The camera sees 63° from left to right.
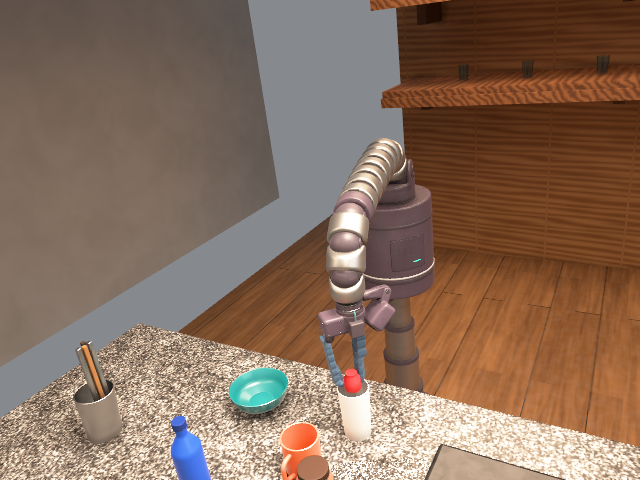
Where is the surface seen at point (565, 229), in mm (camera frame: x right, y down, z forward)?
(1762, -75, 3743)

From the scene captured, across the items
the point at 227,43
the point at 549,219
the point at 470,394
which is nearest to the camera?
the point at 470,394

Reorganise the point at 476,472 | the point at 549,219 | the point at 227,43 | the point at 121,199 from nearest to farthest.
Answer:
the point at 476,472, the point at 549,219, the point at 121,199, the point at 227,43

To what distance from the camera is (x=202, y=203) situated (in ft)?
16.367

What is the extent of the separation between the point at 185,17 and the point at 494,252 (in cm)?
331.0

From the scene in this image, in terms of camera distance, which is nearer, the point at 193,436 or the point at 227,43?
the point at 193,436

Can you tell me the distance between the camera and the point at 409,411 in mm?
1346

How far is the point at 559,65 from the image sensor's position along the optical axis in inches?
131.93

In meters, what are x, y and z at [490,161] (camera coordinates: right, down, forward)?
(1.246, -0.574, 3.811)

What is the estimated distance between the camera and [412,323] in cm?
202.1

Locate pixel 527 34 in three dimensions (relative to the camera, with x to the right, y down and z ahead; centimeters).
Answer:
(134.1, -132.8, 337.0)

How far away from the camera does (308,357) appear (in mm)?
3139

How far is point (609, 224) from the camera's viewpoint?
358.4 cm

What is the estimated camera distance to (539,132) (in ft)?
11.710

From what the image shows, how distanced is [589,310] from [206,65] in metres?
3.790

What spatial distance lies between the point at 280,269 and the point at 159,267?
3.682 ft

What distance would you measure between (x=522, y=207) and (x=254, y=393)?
2.967 m

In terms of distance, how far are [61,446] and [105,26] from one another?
343.6 cm

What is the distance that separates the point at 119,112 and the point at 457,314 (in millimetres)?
2957

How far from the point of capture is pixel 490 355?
9.661ft

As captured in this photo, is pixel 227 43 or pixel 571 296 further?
pixel 227 43

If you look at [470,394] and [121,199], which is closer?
[470,394]

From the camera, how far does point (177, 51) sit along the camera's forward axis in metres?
4.539
